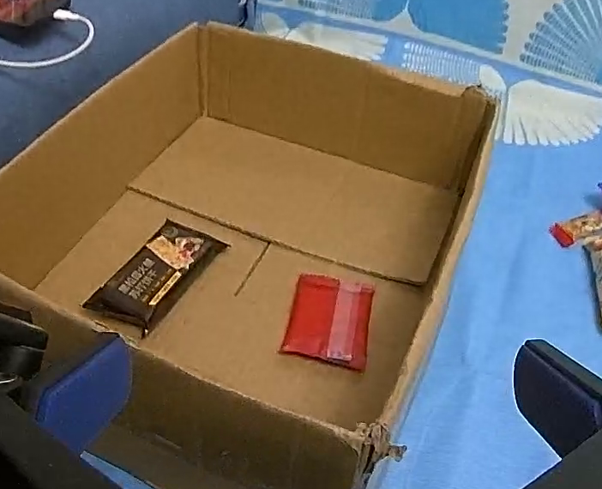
Query: distance from camera to the spot at (x=509, y=155), in millimetres?
Result: approx. 663mm
Query: Say how far the spot at (x=194, y=11) is from the spot at (x=99, y=45). Measure in millimetres.
Result: approx. 176mm
Query: Looking at this photo, would you say the spot at (x=194, y=11) is nearer to the camera than the spot at (x=460, y=416)? Write 1 for yes and 0 for no.
Result: 0
Query: How far is the spot at (x=99, y=45) beyond the spot at (x=535, y=471) as seen from the camera, in millimetres?
Result: approx. 152mm
Query: Could you estimate how far the spot at (x=83, y=22) is from the camera, in millimetres?
Result: approx. 521mm
Query: For this image, determine the depth of the spot at (x=354, y=129). Measure in millimetres.
Result: approx. 573mm
Query: Please compute the straight-line distance between the spot at (x=354, y=129) and the spot at (x=535, y=471). Measure in millimetres.
Result: approx. 333mm
